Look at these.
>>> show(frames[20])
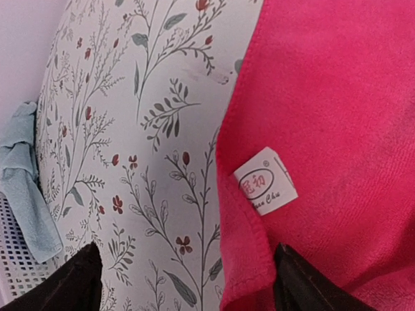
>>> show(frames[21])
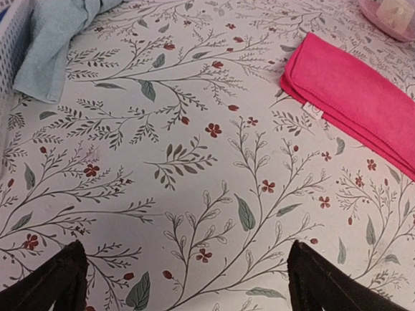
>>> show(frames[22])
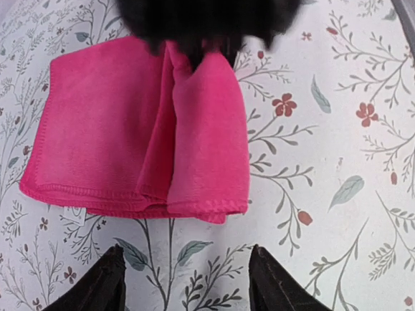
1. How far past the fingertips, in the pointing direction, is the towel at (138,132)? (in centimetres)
10.1 cm.
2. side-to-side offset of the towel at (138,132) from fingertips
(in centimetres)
3.6 cm to the left.
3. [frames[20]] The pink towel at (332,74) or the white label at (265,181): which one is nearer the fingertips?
The white label.
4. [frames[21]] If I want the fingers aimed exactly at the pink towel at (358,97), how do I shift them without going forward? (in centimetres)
23.7 cm to the right and 1.4 cm up.
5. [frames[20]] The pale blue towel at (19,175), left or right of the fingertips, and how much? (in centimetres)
27.1 cm to the left.
